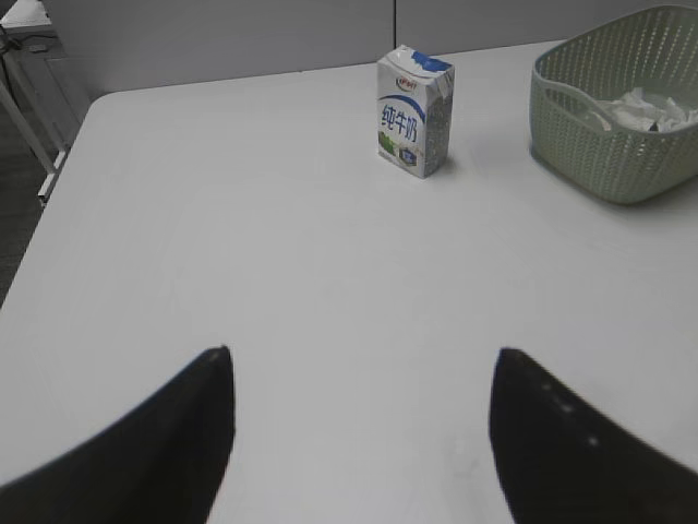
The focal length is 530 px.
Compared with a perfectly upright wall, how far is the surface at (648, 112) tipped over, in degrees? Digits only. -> 90
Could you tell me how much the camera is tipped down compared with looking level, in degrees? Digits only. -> 48
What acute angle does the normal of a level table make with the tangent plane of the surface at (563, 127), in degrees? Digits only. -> 9
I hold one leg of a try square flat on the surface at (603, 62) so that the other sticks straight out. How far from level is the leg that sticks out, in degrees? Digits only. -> 11
